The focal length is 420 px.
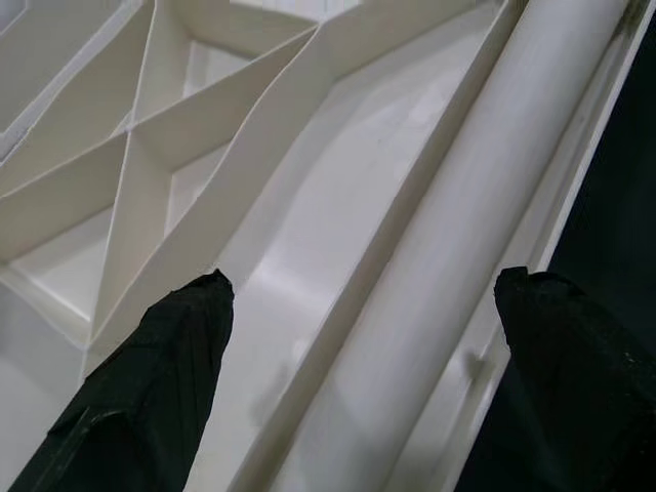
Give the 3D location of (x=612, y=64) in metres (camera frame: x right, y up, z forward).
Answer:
(0.104, 0.066, 0.153)

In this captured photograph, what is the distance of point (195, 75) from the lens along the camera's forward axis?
0.756ft

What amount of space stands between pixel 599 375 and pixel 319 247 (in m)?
0.123

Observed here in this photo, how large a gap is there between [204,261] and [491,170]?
0.120 m

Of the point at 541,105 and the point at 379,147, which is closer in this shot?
the point at 541,105

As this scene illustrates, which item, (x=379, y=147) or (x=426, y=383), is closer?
(x=426, y=383)

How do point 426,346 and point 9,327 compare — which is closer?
point 426,346

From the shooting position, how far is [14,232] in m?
0.196

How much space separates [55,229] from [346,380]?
0.171m

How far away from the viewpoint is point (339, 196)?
187 millimetres

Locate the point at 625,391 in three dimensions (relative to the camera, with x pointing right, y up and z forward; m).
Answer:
(0.044, -0.022, 0.062)

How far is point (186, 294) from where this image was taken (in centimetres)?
8.8

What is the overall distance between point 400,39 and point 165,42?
4.86 inches

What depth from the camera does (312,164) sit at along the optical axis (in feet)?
0.640

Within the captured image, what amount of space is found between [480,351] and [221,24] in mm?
209

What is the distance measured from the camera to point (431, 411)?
0.121 meters

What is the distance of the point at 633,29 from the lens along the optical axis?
0.155m

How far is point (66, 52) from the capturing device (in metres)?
0.265

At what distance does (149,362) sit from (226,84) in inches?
5.86

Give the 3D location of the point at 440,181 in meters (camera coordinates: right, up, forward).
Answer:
(0.037, 0.020, 0.138)

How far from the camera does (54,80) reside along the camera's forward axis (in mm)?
262
